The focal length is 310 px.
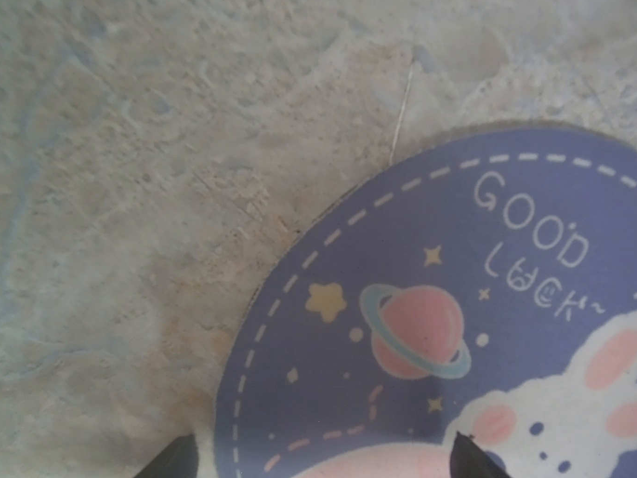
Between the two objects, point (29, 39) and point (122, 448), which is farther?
point (122, 448)

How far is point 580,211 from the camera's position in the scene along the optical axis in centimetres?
8.4

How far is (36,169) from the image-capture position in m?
0.073

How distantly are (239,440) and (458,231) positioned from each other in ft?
0.283

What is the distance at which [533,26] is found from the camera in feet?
0.243

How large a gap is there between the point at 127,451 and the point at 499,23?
0.475 feet

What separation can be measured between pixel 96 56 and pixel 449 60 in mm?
77

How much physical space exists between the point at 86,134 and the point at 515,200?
4.12 inches

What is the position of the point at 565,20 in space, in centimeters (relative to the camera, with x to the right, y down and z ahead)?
(5.8, -4.7, 7.4)

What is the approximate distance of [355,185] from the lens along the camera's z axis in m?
0.079

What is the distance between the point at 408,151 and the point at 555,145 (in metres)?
0.039

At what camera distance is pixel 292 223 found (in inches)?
3.13

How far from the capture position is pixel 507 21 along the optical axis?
74mm

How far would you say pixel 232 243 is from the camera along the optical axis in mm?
80

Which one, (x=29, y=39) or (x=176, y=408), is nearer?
(x=29, y=39)

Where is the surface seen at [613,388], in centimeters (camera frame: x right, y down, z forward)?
(10.0, 4.7, 9.9)

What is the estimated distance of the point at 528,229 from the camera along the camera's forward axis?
0.084 metres

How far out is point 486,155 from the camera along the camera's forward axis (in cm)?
7.9

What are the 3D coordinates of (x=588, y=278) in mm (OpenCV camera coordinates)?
(80, 11, 89)

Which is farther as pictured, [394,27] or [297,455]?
[297,455]

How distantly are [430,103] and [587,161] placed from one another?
0.148ft
